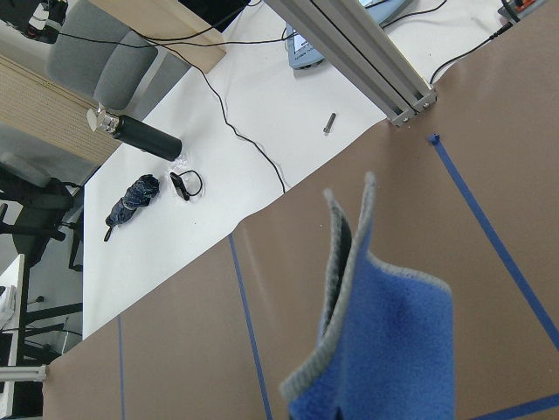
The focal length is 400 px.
<question>Which object lies further away from the lens, pixel <261, 223> or pixel <149, 38>? Answer in a sentence.</question>
<answer>In this photo, of pixel <261, 223> and pixel <149, 38>, the more distant one is pixel <149, 38>.</answer>
<question>Which object lies further away from the lens, pixel <407, 228> or pixel <351, 339>? Answer in a sentence.</question>
<answer>In this photo, of pixel <407, 228> and pixel <351, 339>, the more distant one is pixel <407, 228>.</answer>
<question>Which object lies further away from the lens, pixel <155, 204> or pixel <254, 126>? Answer in a sentence.</question>
<answer>In this photo, of pixel <155, 204> and pixel <254, 126>, the more distant one is pixel <155, 204>.</answer>
